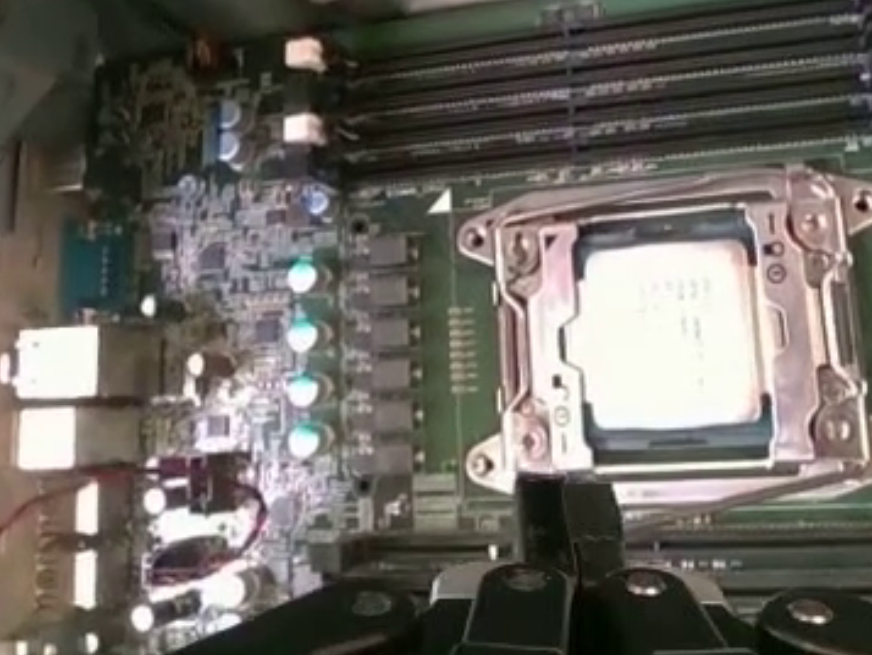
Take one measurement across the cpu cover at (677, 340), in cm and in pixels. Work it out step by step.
Actual span: about 7.6 cm
Opposite edges: (659, 180), (696, 508)
Apparent span = sqrt((696 - 659)^2 + (508 - 180)^2) = 330 px
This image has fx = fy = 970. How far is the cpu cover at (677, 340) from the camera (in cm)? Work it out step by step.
Depth = focal length * actual span / apparent span = 970 * 7.6 / 330 = 22.3 cm
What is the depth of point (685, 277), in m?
0.224
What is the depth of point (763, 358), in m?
0.217
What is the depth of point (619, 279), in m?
0.228
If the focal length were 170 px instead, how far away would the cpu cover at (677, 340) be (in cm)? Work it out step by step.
Depth = focal length * actual span / apparent span = 170 * 7.6 / 330 = 3.9 cm
